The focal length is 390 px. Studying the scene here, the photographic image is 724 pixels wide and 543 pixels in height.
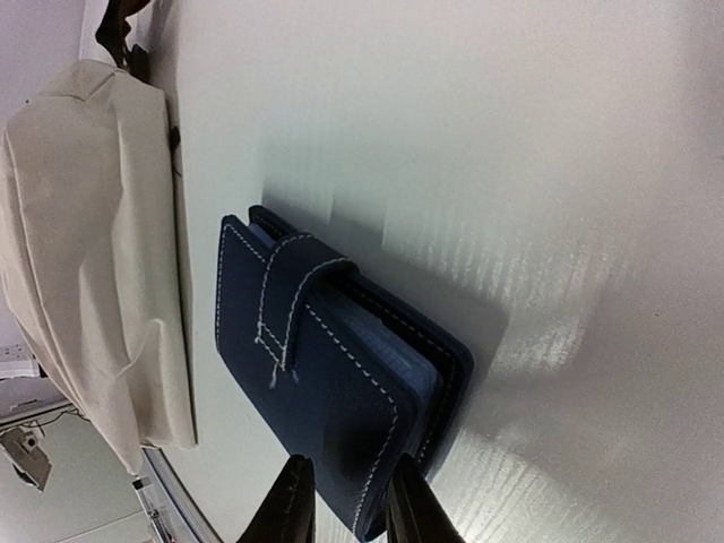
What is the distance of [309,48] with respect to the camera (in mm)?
115

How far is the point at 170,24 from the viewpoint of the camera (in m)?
0.201

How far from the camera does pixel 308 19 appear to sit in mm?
113

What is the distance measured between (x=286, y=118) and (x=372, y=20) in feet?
0.159

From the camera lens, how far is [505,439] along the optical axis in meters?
0.091

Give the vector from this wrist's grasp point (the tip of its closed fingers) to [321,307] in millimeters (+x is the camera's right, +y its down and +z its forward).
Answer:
(-10, -42, 5)

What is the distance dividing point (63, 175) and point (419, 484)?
224 millimetres

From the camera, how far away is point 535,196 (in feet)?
0.249

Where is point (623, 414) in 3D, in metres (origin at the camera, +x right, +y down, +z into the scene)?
(0.059, 0.031, 0.067)

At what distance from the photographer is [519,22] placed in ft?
0.223

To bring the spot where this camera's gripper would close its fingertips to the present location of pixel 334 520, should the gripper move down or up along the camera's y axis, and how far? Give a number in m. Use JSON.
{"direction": "down", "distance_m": 0.069}

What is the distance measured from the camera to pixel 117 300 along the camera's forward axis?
0.209 m

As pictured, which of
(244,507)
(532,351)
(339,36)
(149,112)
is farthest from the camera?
(244,507)

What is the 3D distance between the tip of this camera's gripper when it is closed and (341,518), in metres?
0.029

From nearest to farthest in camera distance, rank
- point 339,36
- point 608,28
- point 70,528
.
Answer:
point 608,28 → point 339,36 → point 70,528

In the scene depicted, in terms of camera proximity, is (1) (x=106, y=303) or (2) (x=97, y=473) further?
(2) (x=97, y=473)

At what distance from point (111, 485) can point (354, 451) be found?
6.865ft

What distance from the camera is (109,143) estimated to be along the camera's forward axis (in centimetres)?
18.6

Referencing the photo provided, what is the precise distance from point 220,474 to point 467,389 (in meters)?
0.270

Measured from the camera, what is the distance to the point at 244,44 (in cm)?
14.2

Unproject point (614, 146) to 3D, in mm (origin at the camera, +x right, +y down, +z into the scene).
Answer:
(51, -24, 61)

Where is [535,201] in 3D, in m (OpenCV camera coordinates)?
(0.039, -0.015, 0.076)

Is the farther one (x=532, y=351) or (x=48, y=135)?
(x=48, y=135)

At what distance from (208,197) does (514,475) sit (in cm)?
17.7

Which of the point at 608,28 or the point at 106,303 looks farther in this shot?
the point at 106,303

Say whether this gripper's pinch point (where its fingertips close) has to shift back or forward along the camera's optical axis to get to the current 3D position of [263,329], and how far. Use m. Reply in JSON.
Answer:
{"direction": "forward", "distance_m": 0.029}
